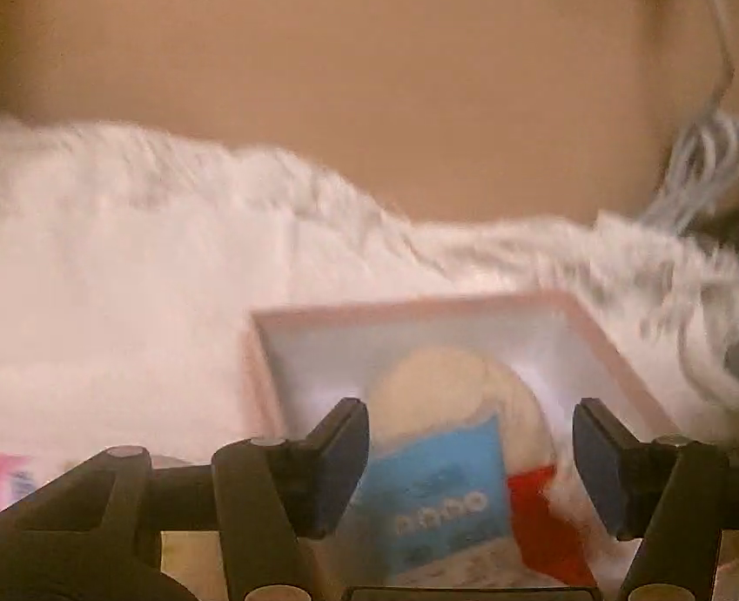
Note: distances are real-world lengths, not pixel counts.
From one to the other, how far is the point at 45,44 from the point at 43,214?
10.0 centimetres

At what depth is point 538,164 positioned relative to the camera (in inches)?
16.38

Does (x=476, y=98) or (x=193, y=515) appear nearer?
(x=193, y=515)

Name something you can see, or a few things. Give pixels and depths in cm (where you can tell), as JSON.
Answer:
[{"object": "pink-rimmed white box", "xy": [466, 308], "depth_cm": 35.4}, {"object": "round cream plush", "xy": [466, 384], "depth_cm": 33.7}, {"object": "white cable", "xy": [721, 147]}, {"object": "fluffy white rug", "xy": [74, 272], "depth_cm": 33.6}, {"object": "blue soft packet", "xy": [435, 499], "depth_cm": 25.2}]

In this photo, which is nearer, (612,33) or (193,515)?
(193,515)

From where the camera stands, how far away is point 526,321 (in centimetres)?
37.7

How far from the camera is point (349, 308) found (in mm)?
327

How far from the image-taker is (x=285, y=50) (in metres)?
0.353

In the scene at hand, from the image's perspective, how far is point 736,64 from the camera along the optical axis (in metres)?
0.377

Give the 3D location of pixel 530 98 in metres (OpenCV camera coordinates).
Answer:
(0.099, -0.126, 0.387)

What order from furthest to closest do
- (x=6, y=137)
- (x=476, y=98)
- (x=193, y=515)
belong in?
(x=476, y=98) → (x=6, y=137) → (x=193, y=515)

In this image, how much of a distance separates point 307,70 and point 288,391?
18.1 cm

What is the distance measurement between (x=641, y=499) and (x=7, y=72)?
391 millimetres

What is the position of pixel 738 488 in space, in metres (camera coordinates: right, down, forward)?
(0.050, 0.027, 0.078)

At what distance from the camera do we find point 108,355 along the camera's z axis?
0.345m

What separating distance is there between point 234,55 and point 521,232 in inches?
8.19

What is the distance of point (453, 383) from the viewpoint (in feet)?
1.100

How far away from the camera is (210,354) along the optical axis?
0.364 metres
